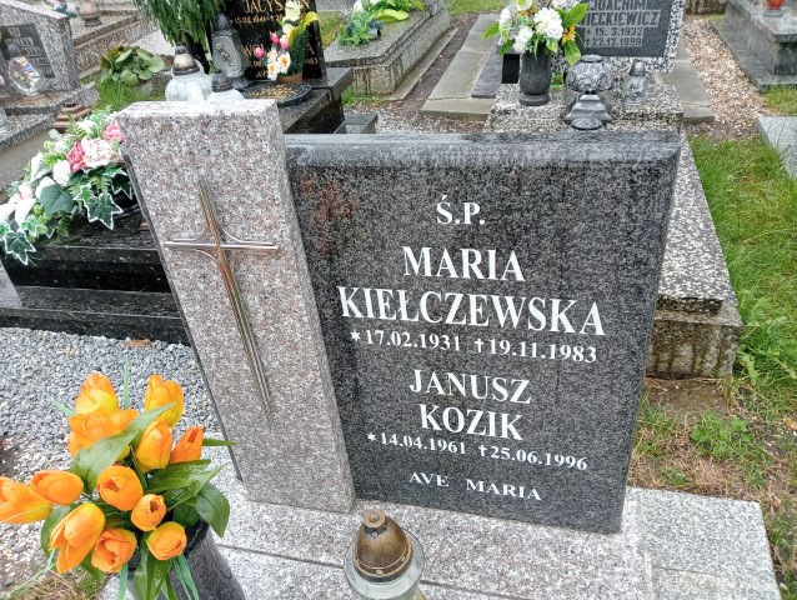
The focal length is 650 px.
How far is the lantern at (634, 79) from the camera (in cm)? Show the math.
Edges: (640, 59), (629, 104)
Real span ≈ 19.4 cm
Span in pixels = √((640 - 629)² + (104 - 59)²) = 46 px
Depth = focal length · real span / span in pixels = 650 · 19.4 / 46 = 274.1 cm
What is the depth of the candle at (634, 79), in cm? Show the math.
Edges: (641, 59), (630, 104)
Real span ≈ 19.3 cm
Span in pixels = √((641 - 630)² + (104 - 59)²) = 46 px
Depth = focal length · real span / span in pixels = 650 · 19.3 / 46 = 272.7 cm
